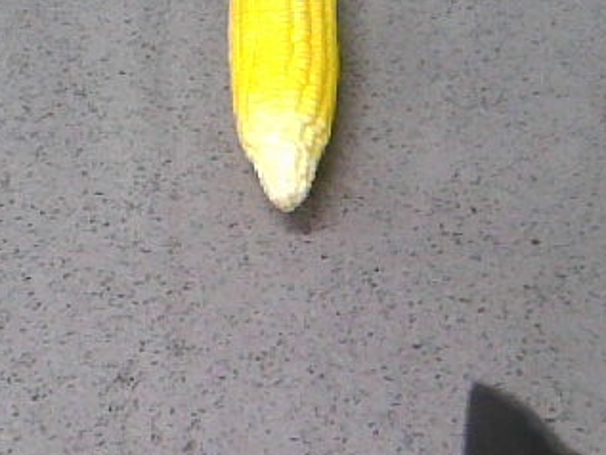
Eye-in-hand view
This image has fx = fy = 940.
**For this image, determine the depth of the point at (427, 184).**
0.399 m

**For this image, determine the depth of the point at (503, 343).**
0.343 m

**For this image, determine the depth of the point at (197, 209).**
0.383 m

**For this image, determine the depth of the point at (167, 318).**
0.343 m

